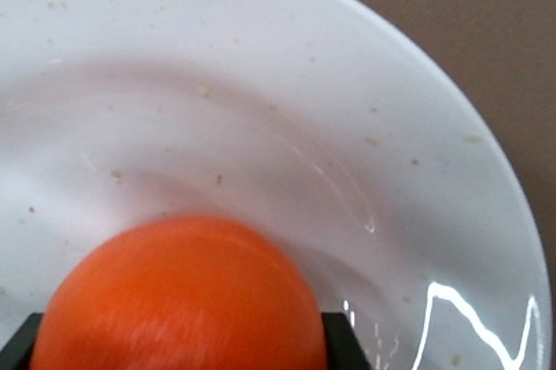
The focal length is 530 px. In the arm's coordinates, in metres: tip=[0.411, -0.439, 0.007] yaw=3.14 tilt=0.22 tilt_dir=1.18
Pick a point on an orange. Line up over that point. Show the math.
Orange: pixel (181, 336)
Spot straight below the gripper: (193, 307)
Gap right in the picture ≈ 0.007 m (measured in the arm's xy plane; from this camera angle, the point appears left of the landing spot)
Gap up in the picture ≈ 0.034 m (measured in the arm's xy plane; from this camera angle, the point appears below the landing spot)
Picture right, in the arm's axes = (cos(yaw), sin(yaw)) = (cos(3.14), sin(3.14)) = (-1.000, 0.002)
Picture up, in the arm's axes = (-sin(yaw), cos(yaw)) = (-0.002, -1.000)
Move = gap right × picture right + gap up × picture up = 0.007 × (-1.000, 0.002) + 0.034 × (-0.002, -1.000) = (-0.007, -0.034) m
Target = tip + move = (0.411, -0.439) + (-0.007, -0.034) = (0.404, -0.473) m
Length of the move = √((-0.007)² + (-0.034)²) = 0.035 m
Lined up before moving (within 0.02 m)? 0.035 ≥ 0.02, so no
